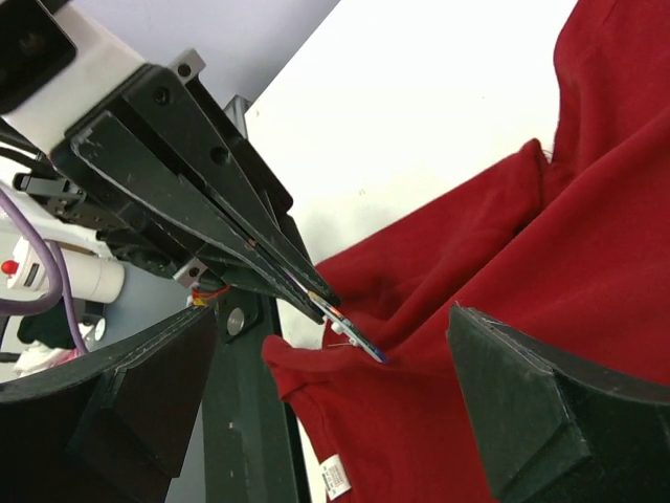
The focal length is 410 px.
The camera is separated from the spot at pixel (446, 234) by 30.4 centimeters.
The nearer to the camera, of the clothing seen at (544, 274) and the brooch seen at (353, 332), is the brooch.
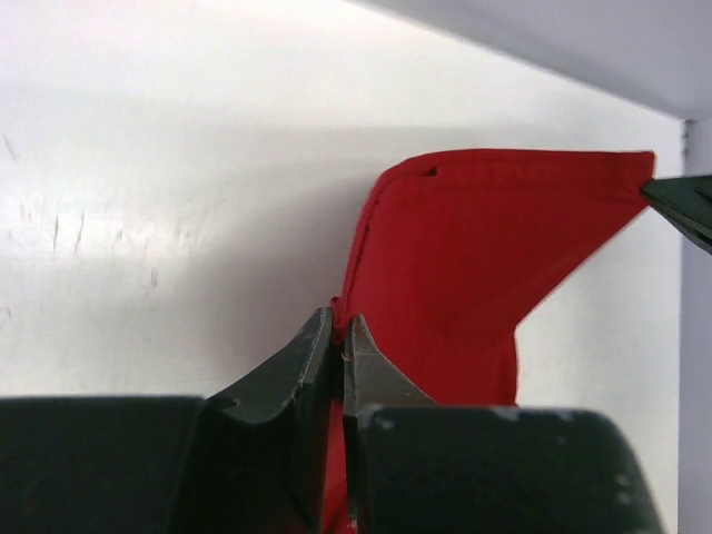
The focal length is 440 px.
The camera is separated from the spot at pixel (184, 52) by 35.5 centimeters.
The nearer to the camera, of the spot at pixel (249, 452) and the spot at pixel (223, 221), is the spot at pixel (249, 452).
